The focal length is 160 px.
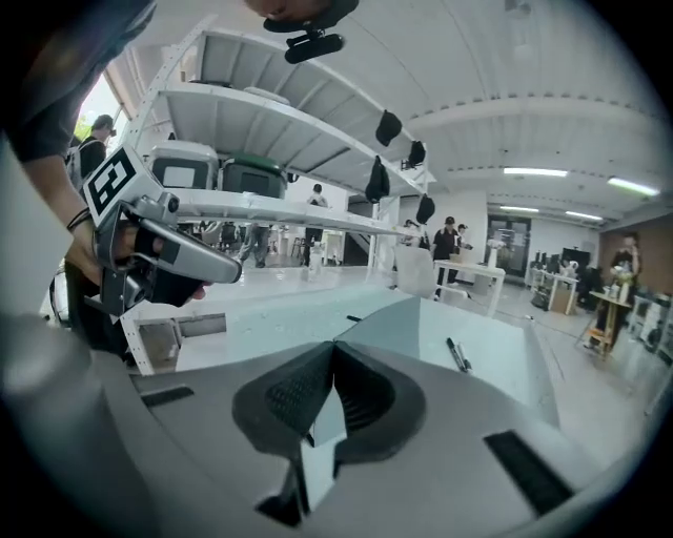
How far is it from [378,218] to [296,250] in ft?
11.000

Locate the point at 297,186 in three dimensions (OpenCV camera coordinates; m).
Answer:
(-1.057, -2.101, 3.882)

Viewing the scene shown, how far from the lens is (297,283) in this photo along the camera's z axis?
2.744 ft

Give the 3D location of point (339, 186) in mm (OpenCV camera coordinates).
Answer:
(20, -776, 1457)

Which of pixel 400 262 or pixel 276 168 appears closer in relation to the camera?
pixel 276 168

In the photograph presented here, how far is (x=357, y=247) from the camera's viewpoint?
586.8cm

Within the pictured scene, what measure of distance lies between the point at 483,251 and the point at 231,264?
543.3 cm

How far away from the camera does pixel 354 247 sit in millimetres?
5875

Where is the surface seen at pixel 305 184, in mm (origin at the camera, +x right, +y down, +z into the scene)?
(-832, -2150, 3880)

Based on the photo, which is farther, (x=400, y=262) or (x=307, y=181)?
(x=307, y=181)

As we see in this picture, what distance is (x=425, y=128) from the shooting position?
177.2 centimetres

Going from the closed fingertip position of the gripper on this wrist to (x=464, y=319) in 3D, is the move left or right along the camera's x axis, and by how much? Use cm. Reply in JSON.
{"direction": "right", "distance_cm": 45.2}

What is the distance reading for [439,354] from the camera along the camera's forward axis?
300 mm

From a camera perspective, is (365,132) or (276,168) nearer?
(276,168)

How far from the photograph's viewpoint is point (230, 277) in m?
0.143

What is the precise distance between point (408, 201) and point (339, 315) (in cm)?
561.5

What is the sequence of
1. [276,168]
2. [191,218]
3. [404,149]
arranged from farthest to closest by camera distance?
1. [404,149]
2. [191,218]
3. [276,168]

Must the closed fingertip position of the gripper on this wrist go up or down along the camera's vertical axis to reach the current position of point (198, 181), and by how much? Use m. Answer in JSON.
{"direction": "up", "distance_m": 0.392}

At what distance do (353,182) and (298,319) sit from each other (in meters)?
1.345

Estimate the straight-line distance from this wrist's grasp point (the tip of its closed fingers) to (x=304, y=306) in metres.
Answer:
0.449

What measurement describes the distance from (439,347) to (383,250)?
1639 millimetres

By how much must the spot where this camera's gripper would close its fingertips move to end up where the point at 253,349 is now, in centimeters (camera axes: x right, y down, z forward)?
(-16.5, 12.0, 17.8)

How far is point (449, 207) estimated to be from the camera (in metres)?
4.082

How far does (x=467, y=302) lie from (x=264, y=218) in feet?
11.276

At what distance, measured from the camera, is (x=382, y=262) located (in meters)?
1.893

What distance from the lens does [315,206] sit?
0.668 metres

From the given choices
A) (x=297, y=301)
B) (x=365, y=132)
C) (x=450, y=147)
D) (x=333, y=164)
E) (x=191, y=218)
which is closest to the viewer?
(x=297, y=301)
